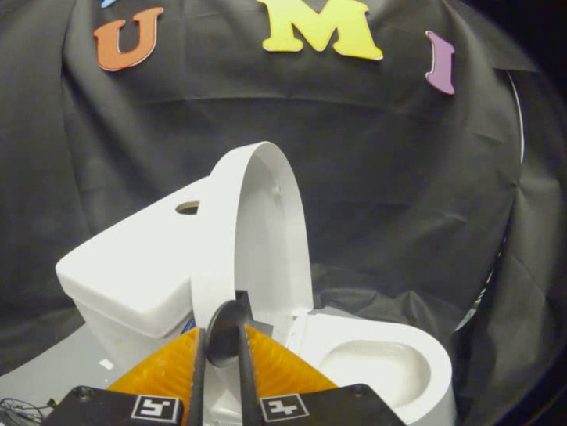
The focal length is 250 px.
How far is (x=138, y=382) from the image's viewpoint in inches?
2.61

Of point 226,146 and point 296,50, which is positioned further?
point 226,146

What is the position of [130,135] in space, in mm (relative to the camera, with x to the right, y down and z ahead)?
(-536, -341, 761)

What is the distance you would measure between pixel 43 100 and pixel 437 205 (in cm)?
155.9

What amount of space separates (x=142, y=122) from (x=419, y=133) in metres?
1.005

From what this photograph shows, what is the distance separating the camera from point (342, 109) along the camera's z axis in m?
0.757

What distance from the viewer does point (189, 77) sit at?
2.277ft

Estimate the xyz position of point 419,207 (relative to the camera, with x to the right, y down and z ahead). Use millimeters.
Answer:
(553, -37, 900)

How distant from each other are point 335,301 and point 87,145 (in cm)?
133.2

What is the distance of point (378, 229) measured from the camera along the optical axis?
0.966 metres

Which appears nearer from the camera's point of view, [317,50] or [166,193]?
[317,50]

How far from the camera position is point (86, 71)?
579 millimetres

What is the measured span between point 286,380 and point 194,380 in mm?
39

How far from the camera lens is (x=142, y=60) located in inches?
24.57

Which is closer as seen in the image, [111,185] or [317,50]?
[317,50]

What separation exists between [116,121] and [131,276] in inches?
34.03

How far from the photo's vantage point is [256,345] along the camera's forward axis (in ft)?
0.378

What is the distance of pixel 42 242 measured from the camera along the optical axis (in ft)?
2.000

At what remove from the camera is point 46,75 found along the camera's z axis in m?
0.450

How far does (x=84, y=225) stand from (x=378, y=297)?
1380mm

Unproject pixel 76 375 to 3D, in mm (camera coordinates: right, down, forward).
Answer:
(-715, 696, 482)
